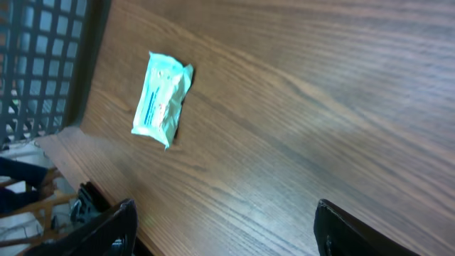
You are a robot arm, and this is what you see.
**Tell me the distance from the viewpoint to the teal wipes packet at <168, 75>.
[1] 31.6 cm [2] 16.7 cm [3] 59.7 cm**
1

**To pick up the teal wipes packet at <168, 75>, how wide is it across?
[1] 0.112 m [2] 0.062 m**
2

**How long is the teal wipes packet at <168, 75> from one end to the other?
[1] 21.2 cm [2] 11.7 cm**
2

